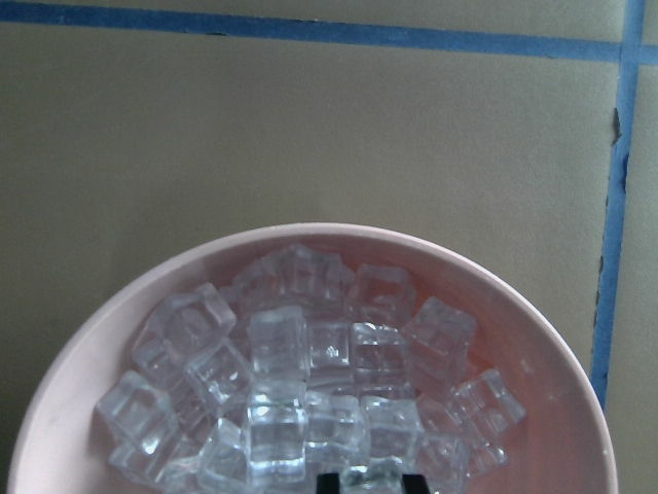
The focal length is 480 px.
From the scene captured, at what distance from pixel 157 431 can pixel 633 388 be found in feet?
0.808

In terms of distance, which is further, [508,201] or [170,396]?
[508,201]

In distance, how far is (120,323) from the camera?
6.57 inches

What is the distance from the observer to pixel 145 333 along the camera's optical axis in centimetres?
18.8

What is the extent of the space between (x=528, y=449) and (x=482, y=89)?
173 millimetres

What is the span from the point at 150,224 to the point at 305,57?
0.383ft

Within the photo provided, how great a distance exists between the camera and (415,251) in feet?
0.506

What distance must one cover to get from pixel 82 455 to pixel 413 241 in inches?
6.04

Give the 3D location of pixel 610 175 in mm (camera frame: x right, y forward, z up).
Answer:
(148, 251, 37)

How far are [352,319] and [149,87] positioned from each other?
15.5cm

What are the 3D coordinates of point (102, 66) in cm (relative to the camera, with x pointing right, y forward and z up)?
(-11.5, 23.9, 9.0)

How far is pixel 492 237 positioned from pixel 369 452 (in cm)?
12.9

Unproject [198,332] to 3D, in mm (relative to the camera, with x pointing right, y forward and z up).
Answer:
(-52, 188, -35)

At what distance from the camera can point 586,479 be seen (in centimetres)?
16.8

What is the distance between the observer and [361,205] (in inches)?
9.75

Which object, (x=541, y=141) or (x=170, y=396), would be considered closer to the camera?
(x=170, y=396)

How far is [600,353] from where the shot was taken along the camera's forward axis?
25.8 cm

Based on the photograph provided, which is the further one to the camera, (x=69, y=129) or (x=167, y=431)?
(x=69, y=129)

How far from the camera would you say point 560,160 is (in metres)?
0.249

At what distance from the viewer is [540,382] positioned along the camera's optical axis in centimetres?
18.1

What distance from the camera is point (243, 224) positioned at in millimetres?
248
